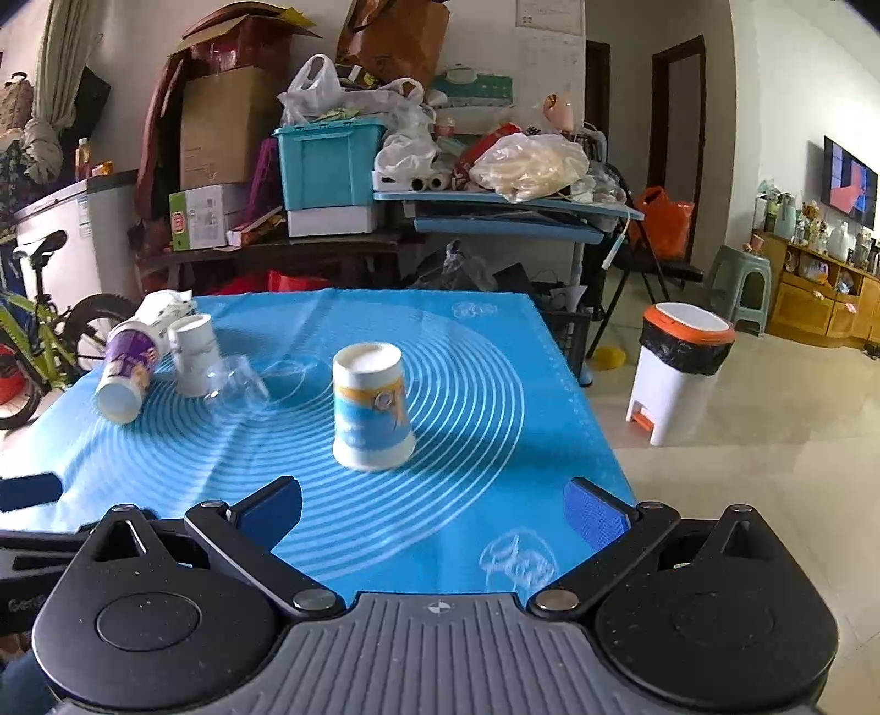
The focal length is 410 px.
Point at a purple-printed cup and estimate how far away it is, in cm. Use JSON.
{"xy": [132, 344], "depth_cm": 36.2}
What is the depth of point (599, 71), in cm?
238.7
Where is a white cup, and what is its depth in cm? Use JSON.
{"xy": [374, 430], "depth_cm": 29.0}
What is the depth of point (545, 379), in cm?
42.9
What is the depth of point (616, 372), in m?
1.378
